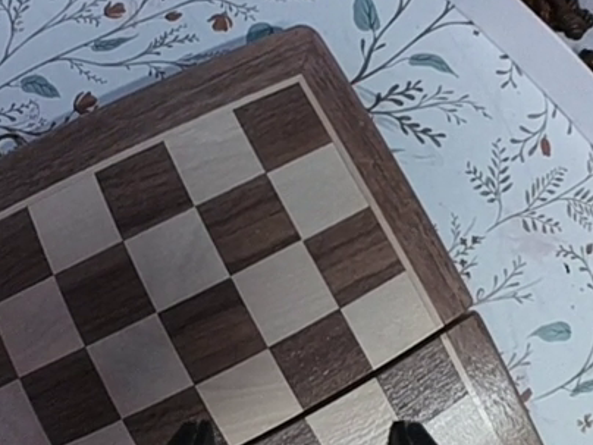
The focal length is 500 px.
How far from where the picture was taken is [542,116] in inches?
9.86

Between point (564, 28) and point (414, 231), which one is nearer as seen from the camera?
point (414, 231)

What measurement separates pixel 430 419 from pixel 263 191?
0.112 m

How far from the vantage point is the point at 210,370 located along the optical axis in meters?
0.176

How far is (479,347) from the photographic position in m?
0.192

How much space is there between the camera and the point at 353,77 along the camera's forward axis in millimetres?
236

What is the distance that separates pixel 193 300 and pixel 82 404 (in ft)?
0.191

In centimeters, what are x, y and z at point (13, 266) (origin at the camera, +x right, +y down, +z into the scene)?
(-10.9, 1.8, 17.2)

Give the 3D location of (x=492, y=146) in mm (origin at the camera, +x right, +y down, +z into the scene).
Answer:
(100, -38, 241)

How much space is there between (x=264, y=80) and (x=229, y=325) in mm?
100

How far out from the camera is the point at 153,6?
0.229 metres

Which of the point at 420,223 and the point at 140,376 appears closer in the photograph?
the point at 140,376

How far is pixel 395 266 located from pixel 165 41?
15.0cm

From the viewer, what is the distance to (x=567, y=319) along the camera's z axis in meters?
0.228

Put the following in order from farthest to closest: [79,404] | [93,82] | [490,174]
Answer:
1. [490,174]
2. [93,82]
3. [79,404]

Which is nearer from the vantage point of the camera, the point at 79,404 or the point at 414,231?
the point at 79,404

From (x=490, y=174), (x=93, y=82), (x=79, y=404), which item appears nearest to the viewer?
(x=79, y=404)

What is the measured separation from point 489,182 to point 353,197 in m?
0.084

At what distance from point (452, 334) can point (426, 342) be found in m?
0.012

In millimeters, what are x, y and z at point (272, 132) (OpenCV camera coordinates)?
(-10, -36, 198)

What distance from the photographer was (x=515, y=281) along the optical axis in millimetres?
228

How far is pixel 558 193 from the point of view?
0.242 m

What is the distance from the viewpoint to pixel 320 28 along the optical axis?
0.240 m
